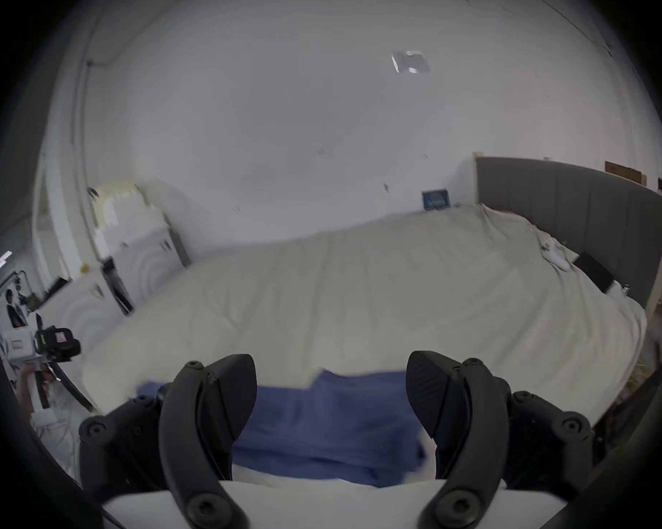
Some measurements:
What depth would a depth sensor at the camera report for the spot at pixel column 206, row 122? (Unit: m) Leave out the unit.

0.996

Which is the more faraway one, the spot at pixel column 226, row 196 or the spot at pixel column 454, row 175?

spot at pixel column 226, row 196

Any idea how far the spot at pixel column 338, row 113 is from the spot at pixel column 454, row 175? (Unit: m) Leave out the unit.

0.804

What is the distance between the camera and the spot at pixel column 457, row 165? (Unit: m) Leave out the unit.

1.041

